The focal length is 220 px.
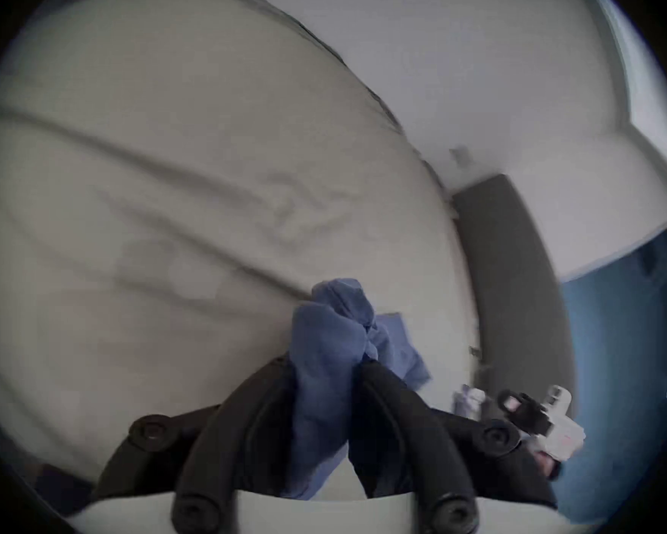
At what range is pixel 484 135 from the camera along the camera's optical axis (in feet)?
3.152

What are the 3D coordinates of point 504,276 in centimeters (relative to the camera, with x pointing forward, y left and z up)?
(91.2, -90.1, -5.8)

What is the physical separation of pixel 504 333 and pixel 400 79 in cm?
140.0

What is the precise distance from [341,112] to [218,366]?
64.6 centimetres

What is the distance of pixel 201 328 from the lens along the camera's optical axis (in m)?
0.160

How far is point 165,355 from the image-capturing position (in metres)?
0.129

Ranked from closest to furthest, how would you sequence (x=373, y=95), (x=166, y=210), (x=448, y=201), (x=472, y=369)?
(x=166, y=210), (x=472, y=369), (x=373, y=95), (x=448, y=201)

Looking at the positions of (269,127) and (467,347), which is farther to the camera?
(467,347)

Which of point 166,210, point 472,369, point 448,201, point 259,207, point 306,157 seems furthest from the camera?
point 448,201

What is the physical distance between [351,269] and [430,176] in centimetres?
129.2

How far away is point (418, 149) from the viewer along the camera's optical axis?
117.9 centimetres

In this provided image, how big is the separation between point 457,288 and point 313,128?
830mm

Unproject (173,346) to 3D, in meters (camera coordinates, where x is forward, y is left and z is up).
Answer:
(0.137, 0.129, -0.066)

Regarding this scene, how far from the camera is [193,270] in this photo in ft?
0.549

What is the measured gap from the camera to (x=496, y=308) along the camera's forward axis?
2.872 ft

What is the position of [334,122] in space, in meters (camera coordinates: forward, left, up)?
(0.455, -0.003, 0.356)

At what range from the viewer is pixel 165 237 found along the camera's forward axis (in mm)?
151

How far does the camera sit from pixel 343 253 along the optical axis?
331mm

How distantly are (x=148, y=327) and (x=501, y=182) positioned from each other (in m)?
1.787

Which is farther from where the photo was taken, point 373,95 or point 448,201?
point 448,201

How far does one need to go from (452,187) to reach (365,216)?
4.307ft

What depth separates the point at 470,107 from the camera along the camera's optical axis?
0.846 m

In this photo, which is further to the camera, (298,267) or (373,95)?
(373,95)
